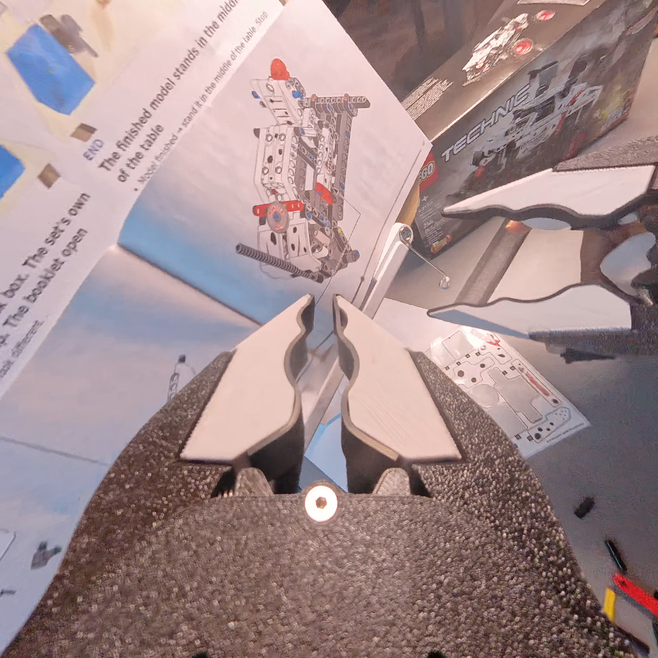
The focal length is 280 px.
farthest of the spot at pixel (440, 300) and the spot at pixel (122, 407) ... The spot at pixel (440, 300).
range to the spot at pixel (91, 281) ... 130 mm.
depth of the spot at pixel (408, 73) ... 1177 mm.
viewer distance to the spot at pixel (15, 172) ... 117 mm.
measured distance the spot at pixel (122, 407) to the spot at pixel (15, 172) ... 113 mm.
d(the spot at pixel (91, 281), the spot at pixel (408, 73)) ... 1563 mm.
